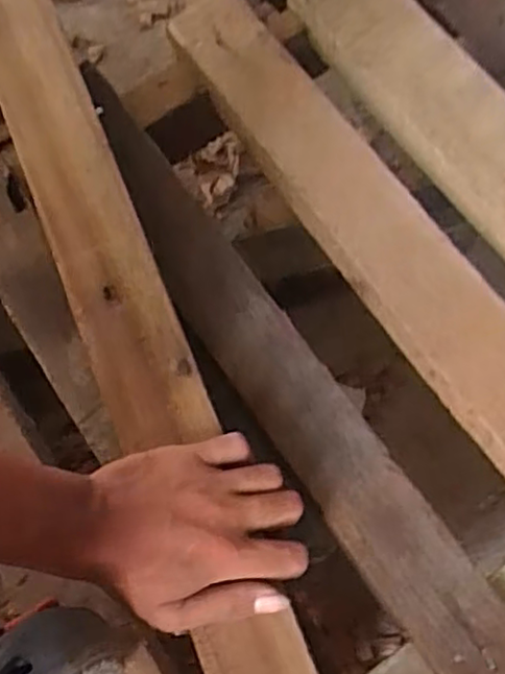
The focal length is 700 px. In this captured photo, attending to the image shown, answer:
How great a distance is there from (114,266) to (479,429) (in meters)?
0.25

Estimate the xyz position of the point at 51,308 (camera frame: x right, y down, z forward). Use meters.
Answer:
(-0.153, -0.018, 0.530)

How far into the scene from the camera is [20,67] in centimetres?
52.5

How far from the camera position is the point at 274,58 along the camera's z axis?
1.844ft

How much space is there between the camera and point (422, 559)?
1.349 feet

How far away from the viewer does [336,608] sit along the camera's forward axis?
1.699 feet

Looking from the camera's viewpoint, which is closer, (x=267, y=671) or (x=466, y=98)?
(x=267, y=671)

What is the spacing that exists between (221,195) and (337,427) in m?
0.34

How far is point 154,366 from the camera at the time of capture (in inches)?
17.15

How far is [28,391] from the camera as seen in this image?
58.4 centimetres

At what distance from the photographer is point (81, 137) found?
1.654ft

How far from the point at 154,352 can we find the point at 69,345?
3.31 inches

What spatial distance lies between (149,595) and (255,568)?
0.06 meters

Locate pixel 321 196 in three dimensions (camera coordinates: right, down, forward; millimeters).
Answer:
(45, -89, 515)

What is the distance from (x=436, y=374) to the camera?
0.47 m

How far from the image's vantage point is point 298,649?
1.161 ft

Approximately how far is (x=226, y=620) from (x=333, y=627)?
179 millimetres

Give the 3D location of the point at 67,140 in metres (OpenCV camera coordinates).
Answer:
(-0.128, -0.128, 0.505)

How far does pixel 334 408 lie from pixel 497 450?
0.10m
